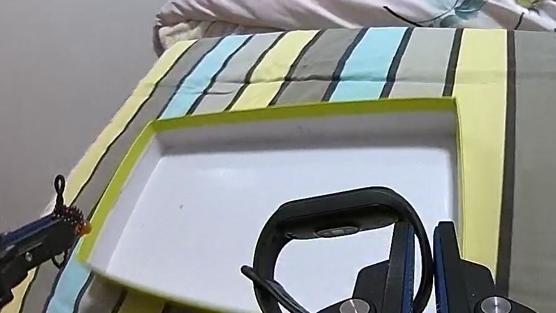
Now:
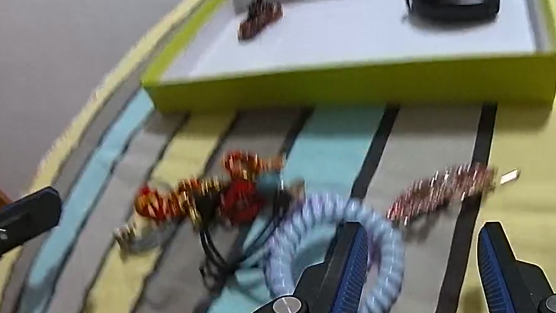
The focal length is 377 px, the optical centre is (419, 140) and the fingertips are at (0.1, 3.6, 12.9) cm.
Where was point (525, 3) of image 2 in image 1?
[449, 172]
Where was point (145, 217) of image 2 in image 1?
out of view
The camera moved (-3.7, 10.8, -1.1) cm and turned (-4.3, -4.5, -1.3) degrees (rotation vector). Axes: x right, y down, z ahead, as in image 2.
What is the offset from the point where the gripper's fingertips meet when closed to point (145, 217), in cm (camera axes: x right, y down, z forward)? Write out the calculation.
Same point in image 1: out of view, so can't triangulate
Depth ≈ 16.9 cm
Right of the camera ≈ -15.6 cm
Down from the camera ≈ 4.4 cm
Offset = (right, down, depth) − fingertips = (-15.6, 4.4, 16.9) − (0.1, 3.6, 12.9) = (-15.7, 0.8, 4.0) cm
Between the fingers? no
